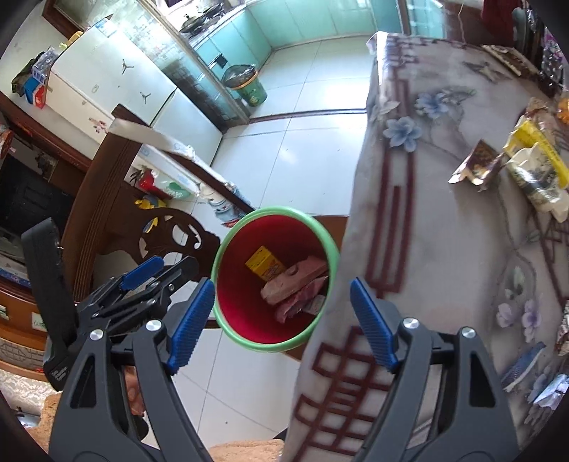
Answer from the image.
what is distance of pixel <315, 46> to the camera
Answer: 179.1 centimetres
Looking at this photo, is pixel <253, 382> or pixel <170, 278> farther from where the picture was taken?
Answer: pixel <253, 382>
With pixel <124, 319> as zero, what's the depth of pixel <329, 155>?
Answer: 109.3 centimetres
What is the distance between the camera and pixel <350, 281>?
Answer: 22.4 centimetres
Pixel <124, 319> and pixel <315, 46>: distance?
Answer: 264.5 centimetres
